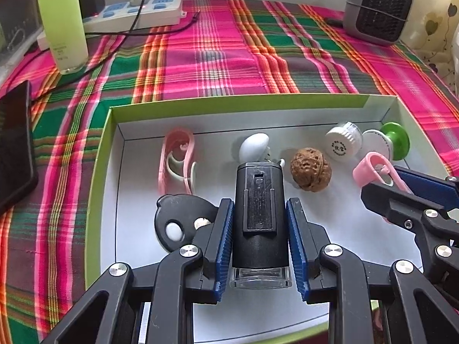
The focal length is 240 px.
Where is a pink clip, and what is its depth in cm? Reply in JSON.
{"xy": [179, 143], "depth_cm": 15.1}
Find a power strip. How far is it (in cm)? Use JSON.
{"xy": [162, 11], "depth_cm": 27.5}
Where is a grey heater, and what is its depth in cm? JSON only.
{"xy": [380, 0], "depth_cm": 29.3}
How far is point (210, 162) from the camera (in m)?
0.163
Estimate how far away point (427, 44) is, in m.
0.528
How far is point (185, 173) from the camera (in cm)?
13.6
